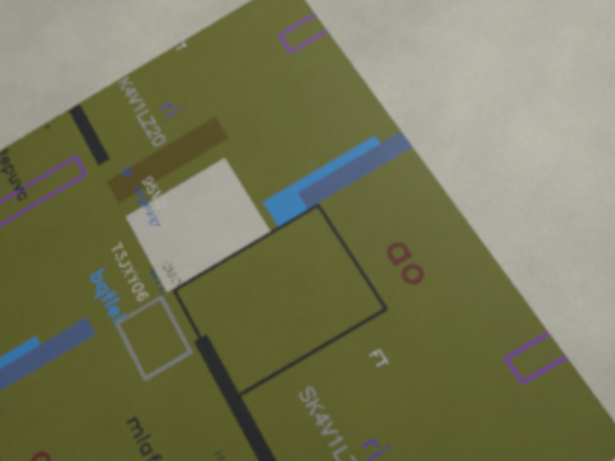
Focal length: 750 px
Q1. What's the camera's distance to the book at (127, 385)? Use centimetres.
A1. ~20.8 centimetres

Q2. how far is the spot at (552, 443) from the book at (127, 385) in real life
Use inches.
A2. ~4.4 inches

